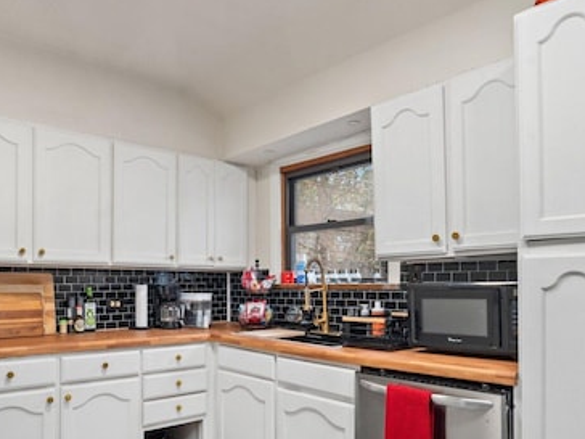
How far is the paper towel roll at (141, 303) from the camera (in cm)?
312.3
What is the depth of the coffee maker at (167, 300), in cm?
314.1
